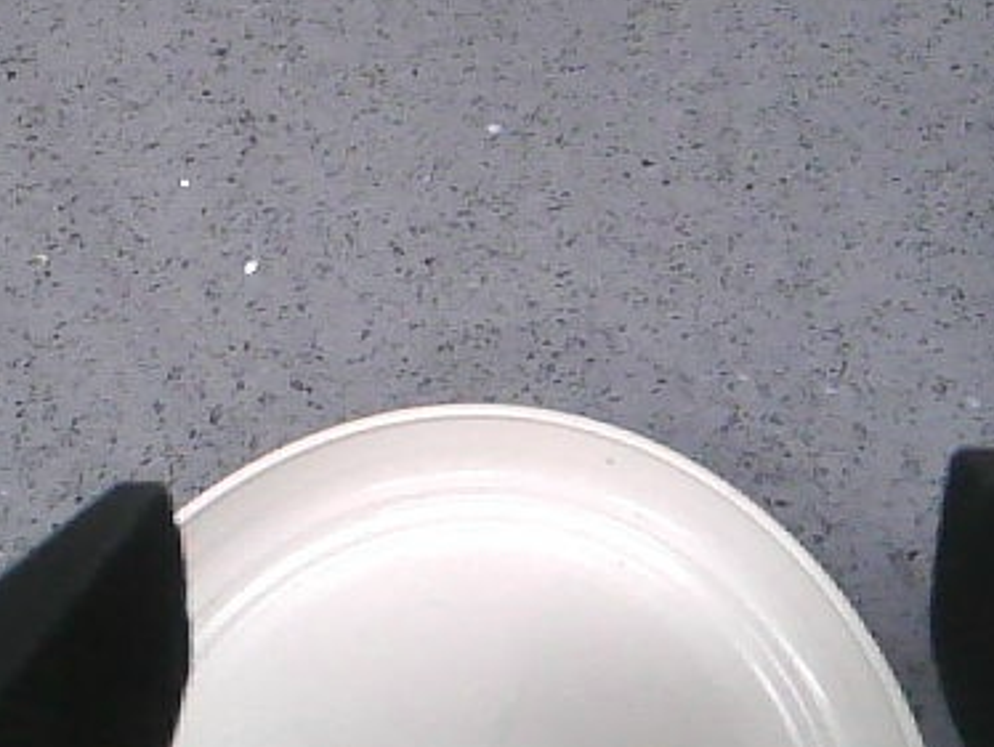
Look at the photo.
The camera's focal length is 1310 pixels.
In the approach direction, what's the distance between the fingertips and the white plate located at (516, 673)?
About 14.5 centimeters along the axis.
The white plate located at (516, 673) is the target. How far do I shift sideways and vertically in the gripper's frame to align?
Move 0.6 centimeters to the left and 13.8 centimeters down.
